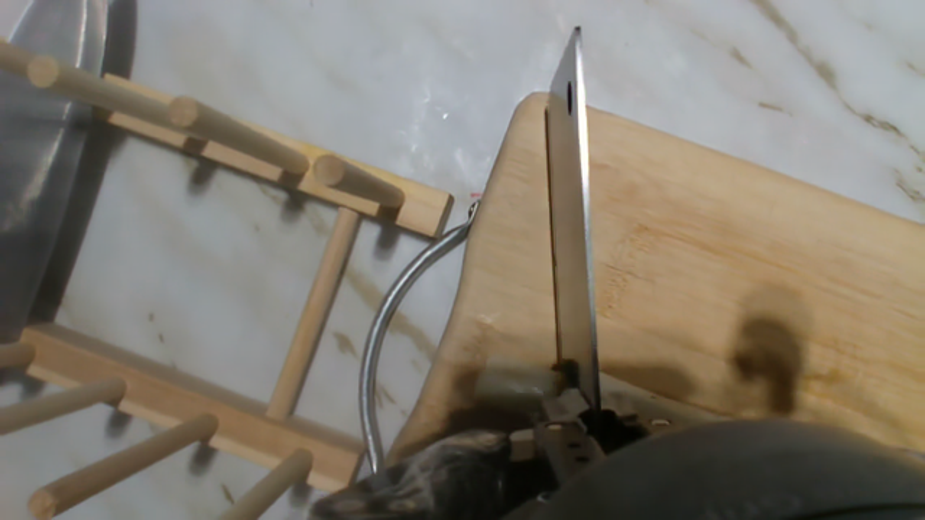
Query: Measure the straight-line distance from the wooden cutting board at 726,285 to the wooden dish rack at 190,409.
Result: approximately 8.9 inches
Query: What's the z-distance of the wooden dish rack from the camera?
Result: approximately 10.9 inches
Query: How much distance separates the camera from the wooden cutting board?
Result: approximately 10.4 inches
